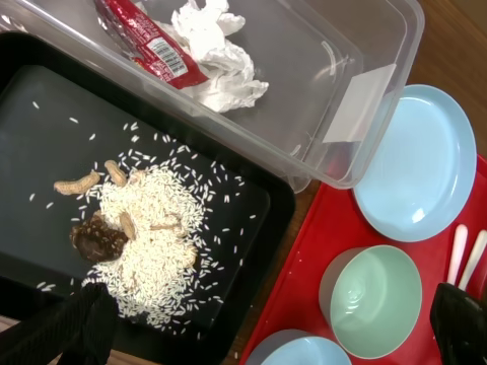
end effector to the red tray seen at (338, 231) axial:
24.4 centimeters.
the red-and-white wrapper seen at (150, 49) depth along approach from the fingertips:
19.5 centimeters.
TCP correction for the red-and-white wrapper seen at (150, 49):
9.3 centimeters left; 5.5 centimeters up.
required lateral move for the red tray seen at (338, 231):
Right.
